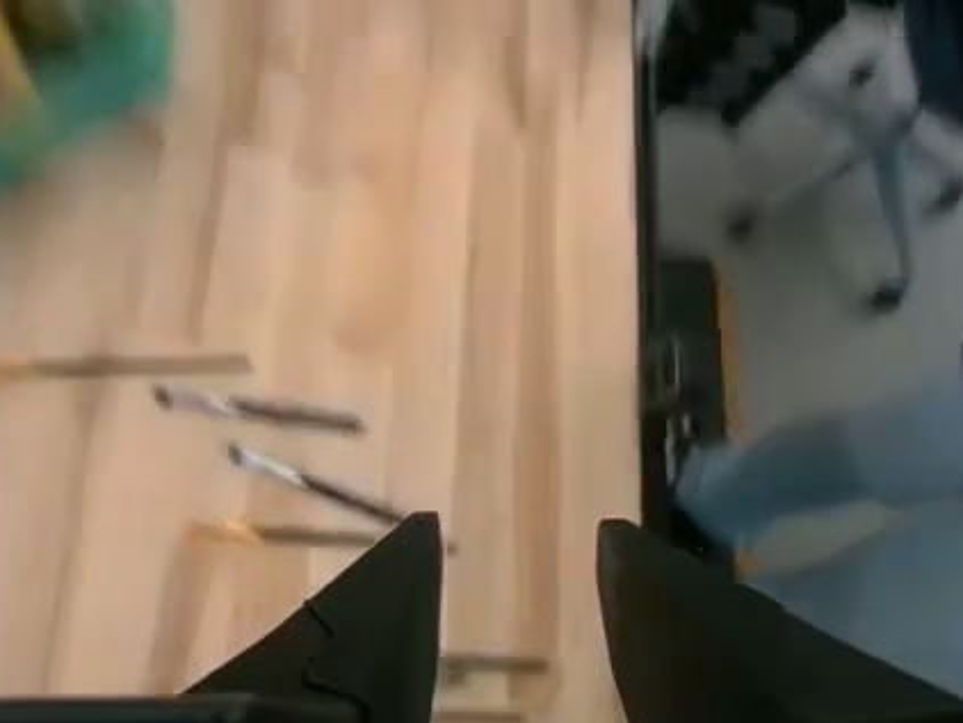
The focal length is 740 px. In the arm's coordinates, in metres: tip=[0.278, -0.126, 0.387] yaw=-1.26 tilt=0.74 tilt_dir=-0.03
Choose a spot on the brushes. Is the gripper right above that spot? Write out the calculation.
Brushes: pixel (265, 411)
Going straight down, the gripper lands at: (293, 645)
Offset right in the image: about -0.028 m
Offset up in the image: about 0.147 m
Image right, in the arm's axes = (cos(yaw), sin(yaw)) = (cos(-1.26), sin(-1.26)) = (0.306, -0.952)
Image up, in the arm's axes = (-sin(yaw), cos(yaw)) = (0.952, 0.306)
Move = offset right * image right + offset up * image up = -0.028 * (0.306, -0.952) + 0.147 * (0.952, 0.306) = (0.131, 0.072) m
New position = tip + move = (0.278, -0.126) + (0.131, 0.072) = (0.409, -0.054) m
Distance to move = sqrt(0.131^2 + 0.072^2) = 0.149 m
Lined up (within 0.02 m)? 0.149 >= 0.02, so no
